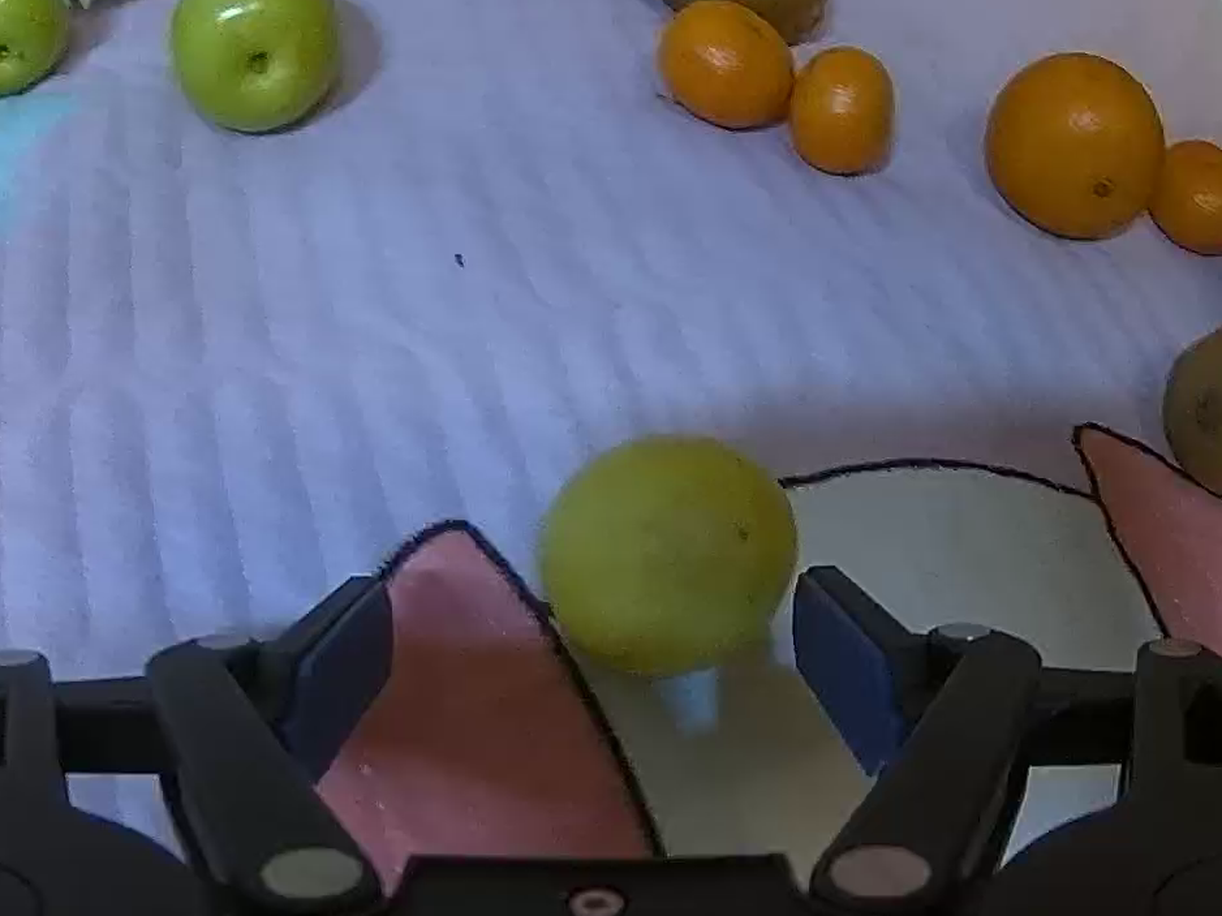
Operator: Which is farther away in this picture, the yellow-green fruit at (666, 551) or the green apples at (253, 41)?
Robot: the green apples
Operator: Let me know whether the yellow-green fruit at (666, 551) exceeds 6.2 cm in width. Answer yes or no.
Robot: no
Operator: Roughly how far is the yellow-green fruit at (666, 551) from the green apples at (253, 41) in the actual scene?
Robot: 0.164 m
